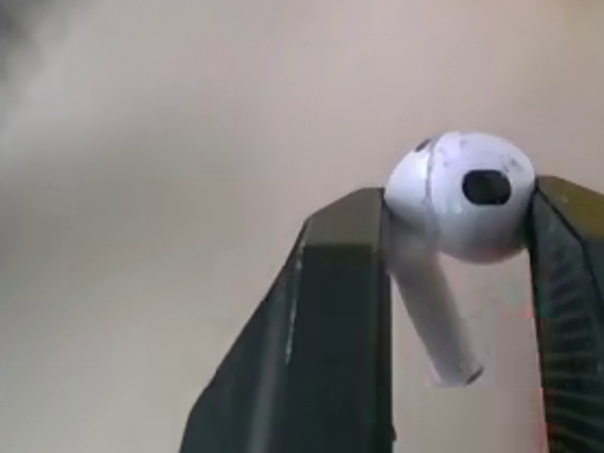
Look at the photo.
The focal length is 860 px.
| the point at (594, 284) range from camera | 0.070 m |
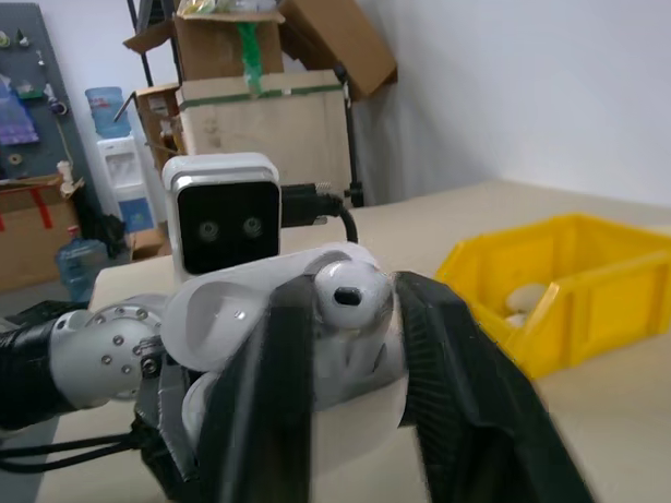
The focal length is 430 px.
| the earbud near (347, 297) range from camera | 0.096 m |
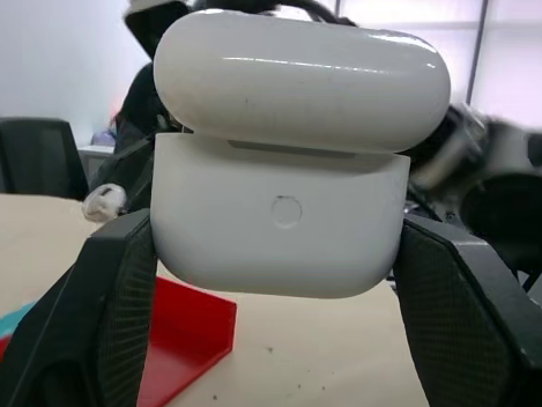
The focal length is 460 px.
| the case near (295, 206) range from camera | 0.088 m |
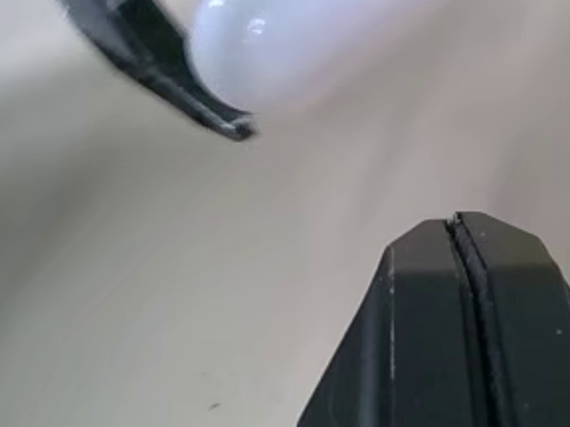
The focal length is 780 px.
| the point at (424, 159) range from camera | 0.209 m |
